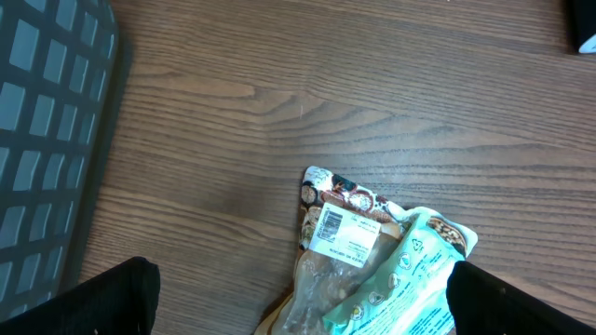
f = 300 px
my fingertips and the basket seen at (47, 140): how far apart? 0.202 metres.
